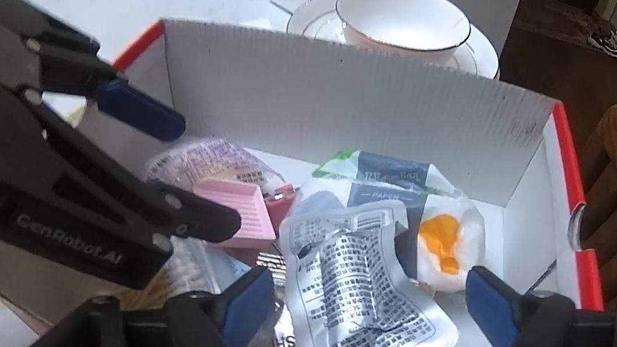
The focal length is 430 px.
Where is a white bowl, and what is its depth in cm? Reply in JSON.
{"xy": [401, 19], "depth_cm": 38.0}
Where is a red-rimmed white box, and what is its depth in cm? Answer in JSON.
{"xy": [295, 100], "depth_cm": 29.4}
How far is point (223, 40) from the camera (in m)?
0.27
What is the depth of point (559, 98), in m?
1.89
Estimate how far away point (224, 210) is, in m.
0.18
